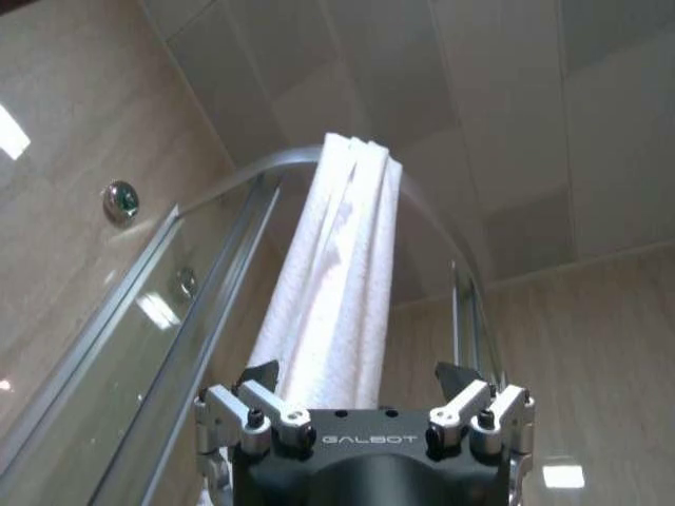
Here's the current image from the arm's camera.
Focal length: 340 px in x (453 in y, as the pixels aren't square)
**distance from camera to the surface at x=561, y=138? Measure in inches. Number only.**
43.6

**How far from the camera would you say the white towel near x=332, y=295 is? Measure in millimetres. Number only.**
544

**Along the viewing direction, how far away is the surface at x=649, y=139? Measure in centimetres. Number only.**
105.5

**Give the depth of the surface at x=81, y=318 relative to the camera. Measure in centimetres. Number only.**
85.4

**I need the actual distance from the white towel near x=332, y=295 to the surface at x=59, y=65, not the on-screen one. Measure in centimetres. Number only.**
93.8

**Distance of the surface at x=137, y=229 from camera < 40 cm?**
nope

